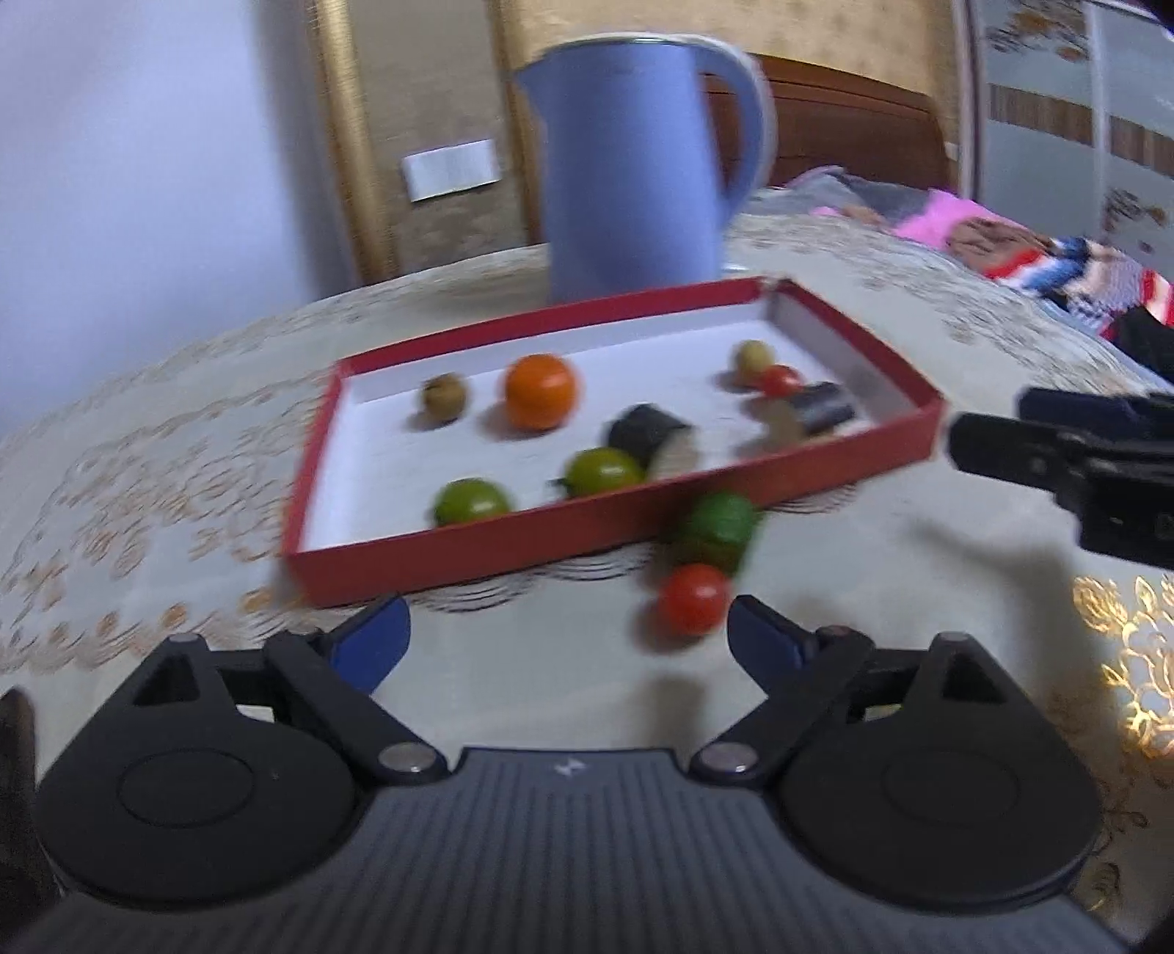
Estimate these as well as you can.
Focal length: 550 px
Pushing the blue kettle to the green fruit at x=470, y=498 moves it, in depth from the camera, closer
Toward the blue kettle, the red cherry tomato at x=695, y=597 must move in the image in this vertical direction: up.
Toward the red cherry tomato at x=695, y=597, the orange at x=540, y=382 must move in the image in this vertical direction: down.
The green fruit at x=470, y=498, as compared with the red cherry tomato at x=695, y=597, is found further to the left in the image.
